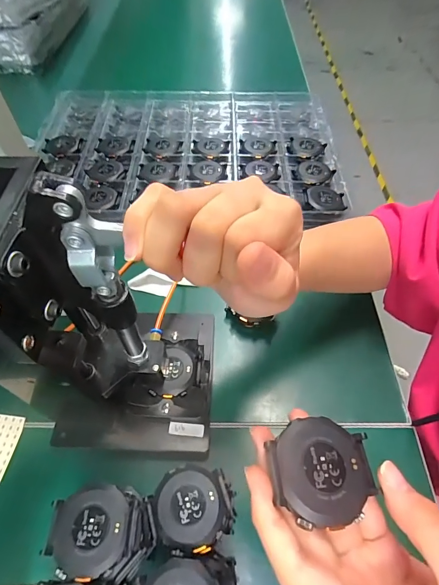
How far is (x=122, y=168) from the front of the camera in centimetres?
47.4

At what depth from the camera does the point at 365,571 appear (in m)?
0.160

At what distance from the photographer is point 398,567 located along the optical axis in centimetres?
16.5

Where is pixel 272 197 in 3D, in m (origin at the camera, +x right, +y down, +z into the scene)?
(0.027, -0.048, 0.175)

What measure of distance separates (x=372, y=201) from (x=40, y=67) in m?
1.406

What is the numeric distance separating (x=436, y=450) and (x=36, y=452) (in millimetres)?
372

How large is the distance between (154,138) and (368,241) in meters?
0.366

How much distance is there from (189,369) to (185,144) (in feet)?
1.202

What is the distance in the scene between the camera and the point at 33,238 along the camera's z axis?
16.8 centimetres

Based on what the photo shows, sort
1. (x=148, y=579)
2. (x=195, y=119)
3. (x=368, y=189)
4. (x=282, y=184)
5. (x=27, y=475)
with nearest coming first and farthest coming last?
(x=148, y=579), (x=27, y=475), (x=282, y=184), (x=195, y=119), (x=368, y=189)

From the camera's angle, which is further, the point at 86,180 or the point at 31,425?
the point at 86,180

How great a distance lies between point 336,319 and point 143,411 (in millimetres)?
214

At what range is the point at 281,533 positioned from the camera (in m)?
0.151

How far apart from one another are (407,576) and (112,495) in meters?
0.167

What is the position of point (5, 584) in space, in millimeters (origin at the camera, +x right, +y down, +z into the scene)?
(-158, 215, 254)

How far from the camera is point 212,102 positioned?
0.601 m

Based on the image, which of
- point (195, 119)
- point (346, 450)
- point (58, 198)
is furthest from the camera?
point (195, 119)

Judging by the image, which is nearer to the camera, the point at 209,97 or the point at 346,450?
the point at 346,450

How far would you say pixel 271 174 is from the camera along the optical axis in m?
0.466

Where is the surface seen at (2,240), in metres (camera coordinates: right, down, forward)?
(-0.100, -0.024, 0.158)

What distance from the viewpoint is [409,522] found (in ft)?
0.498

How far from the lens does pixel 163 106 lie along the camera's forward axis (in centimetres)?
59.8

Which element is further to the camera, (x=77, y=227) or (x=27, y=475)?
(x=27, y=475)
